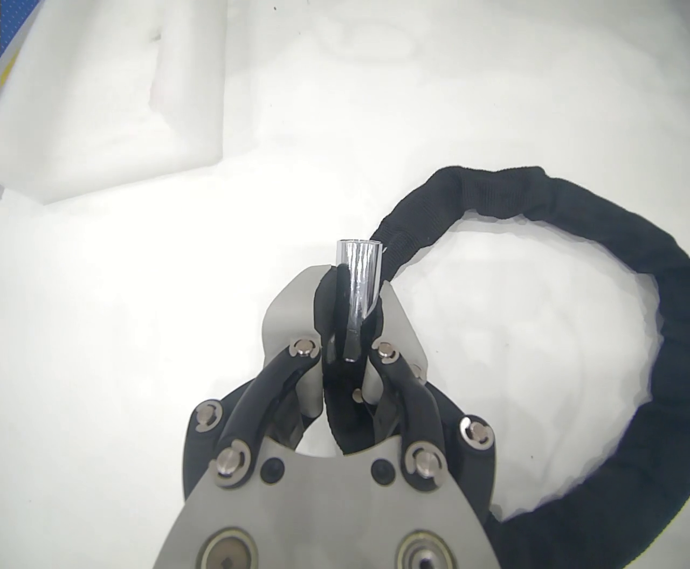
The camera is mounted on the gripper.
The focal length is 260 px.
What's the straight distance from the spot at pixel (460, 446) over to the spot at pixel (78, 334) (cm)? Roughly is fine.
22 cm.
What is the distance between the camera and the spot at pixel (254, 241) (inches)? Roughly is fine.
6 in.
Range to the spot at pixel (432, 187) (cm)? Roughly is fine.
14 cm.
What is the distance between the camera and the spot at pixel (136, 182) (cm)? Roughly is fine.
18 cm.
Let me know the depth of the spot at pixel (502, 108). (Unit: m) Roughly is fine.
0.16 m.
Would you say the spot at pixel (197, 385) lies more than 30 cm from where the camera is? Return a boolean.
False
